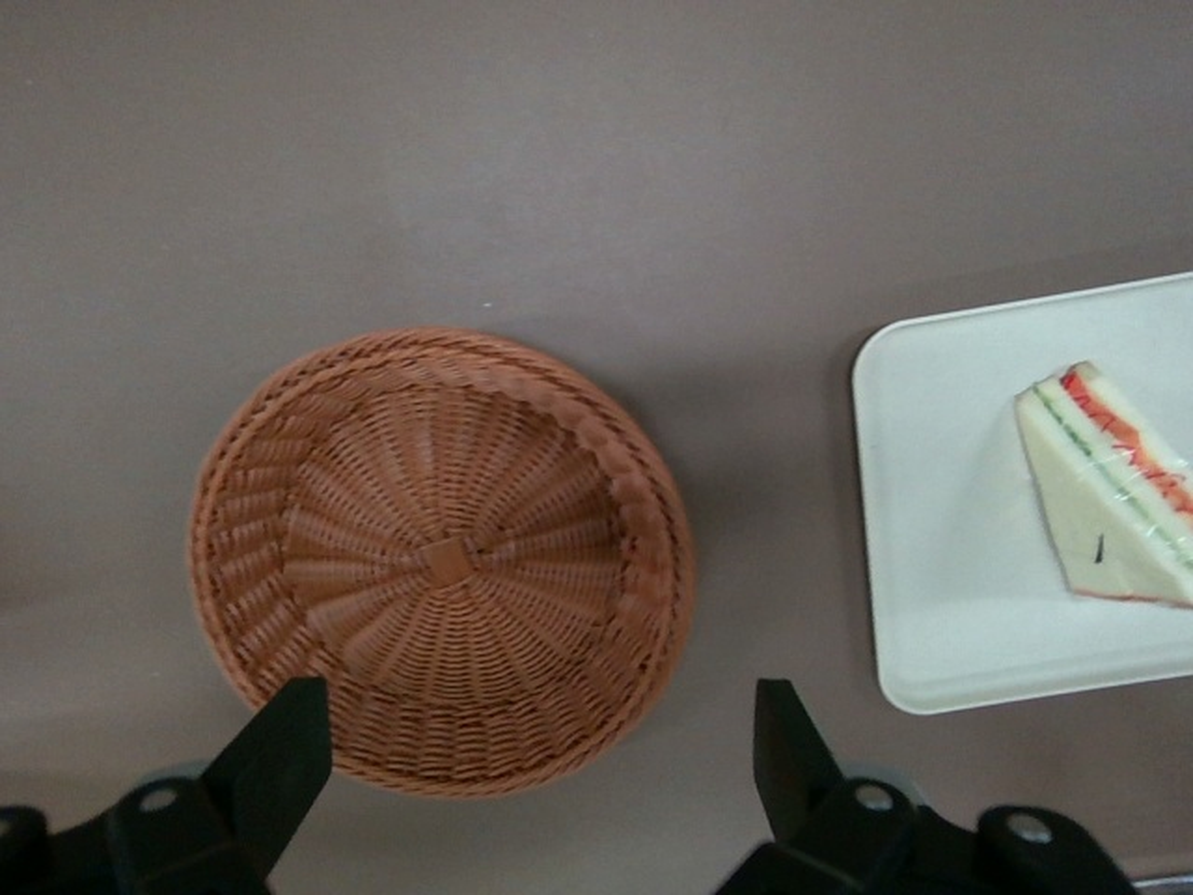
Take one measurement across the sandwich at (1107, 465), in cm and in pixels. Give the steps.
Physical size ~ 14.2 cm
Edges: (1076, 365), (1150, 601)
Apparent size = sqrt((1150 - 1076)**2 + (601 - 365)**2) = 247 px
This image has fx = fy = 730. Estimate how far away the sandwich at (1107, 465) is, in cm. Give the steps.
Distance from the camera = focal length * physical size / apparent size = 730 * 14.2 / 247 = 42.0 cm
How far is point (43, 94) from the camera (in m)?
0.41
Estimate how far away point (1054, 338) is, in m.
0.43
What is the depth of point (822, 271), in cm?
42.8
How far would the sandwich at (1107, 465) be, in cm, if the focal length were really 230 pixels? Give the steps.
Distance from the camera = focal length * physical size / apparent size = 230 * 14.2 / 247 = 13.2 cm
